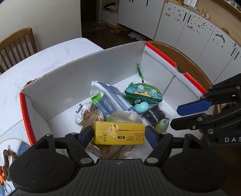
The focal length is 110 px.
The spot at pixel column 140, row 122: less than 360 millimetres from camera?
=> yes
For this photo, is the spot at pixel column 183, row 19 or the white table at column 45, row 60 closer to the camera?
=> white table at column 45, row 60
Which has the lower depth value, the spot at pixel column 189, row 39 or the yellow carton at column 119, row 133?
=> yellow carton at column 119, row 133
Give me the depth of the spot at pixel column 148, row 8. Report lengths in mm. Leave out the unit.
=> 1382
Where along the depth axis is the spot at pixel column 160, row 22, counting from the camera (mm)? Leave out the unit.
=> 1397
Along the viewing direction, how far away is the spot at pixel column 92, row 21 (mm)? Leave out the unit.
=> 2341
What's the range from the camera to the spot at pixel column 165, row 55 (mm)? Leave out the unit.
=> 214
